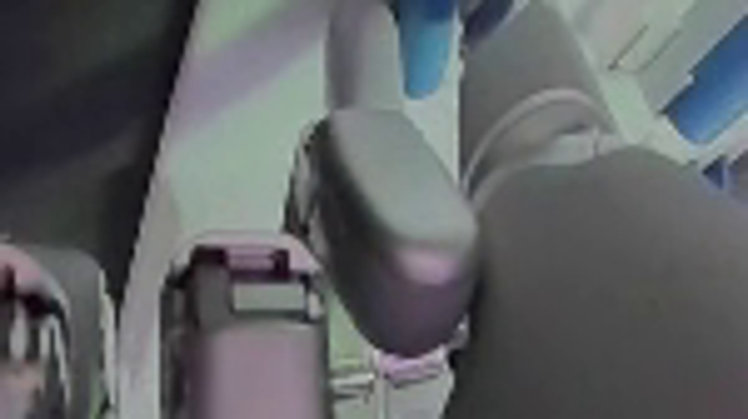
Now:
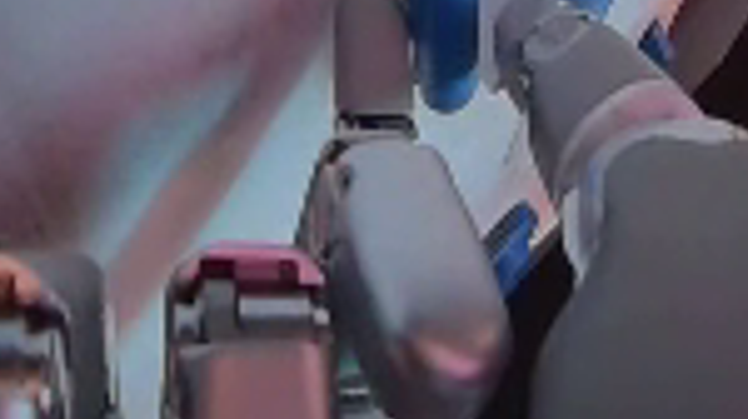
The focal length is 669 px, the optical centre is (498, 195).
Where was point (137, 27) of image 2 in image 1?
out of view
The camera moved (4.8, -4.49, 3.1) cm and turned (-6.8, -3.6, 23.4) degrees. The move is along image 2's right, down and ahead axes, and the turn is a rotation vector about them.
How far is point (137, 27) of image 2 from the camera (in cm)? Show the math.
Match in image 1: out of view, so can't triangulate
Estimated depth ~ 9.5 cm
